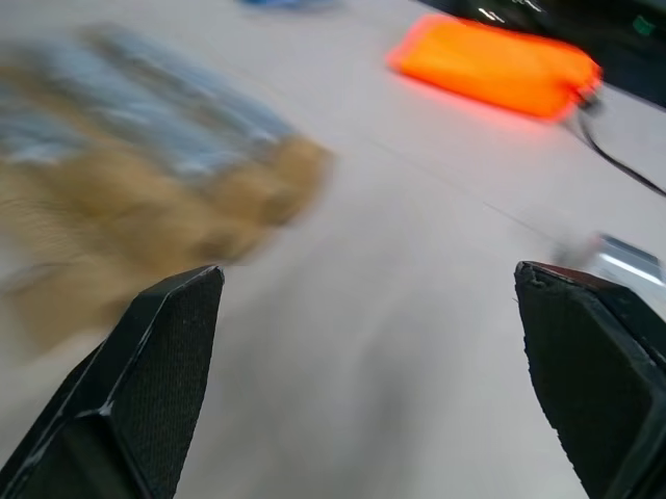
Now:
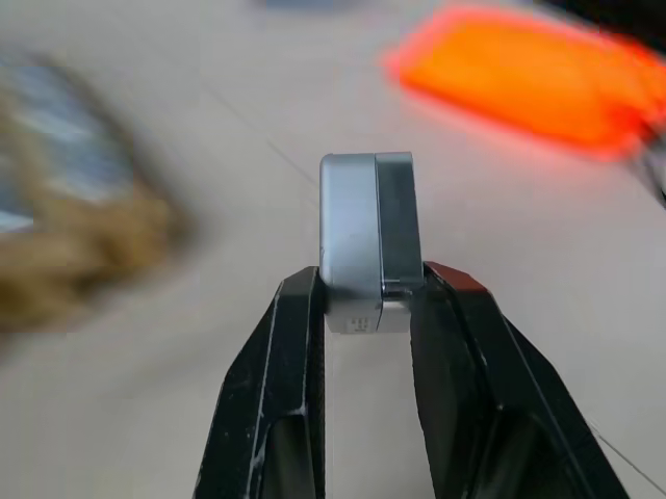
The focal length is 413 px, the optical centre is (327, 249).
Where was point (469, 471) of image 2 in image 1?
on the gripper
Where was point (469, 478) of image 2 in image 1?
on the gripper
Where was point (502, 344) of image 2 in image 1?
on the gripper
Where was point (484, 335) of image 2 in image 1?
on the gripper
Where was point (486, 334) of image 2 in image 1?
on the gripper
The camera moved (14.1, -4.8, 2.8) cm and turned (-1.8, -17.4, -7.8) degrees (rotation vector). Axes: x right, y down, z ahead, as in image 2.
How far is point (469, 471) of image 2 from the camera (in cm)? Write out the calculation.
Match in image 1: it moves with the camera, so can't triangulate
Depth by eye: about 6.2 cm
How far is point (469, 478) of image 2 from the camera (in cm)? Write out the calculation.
Match in image 1: it moves with the camera, so can't triangulate
Depth by eye: about 6.2 cm
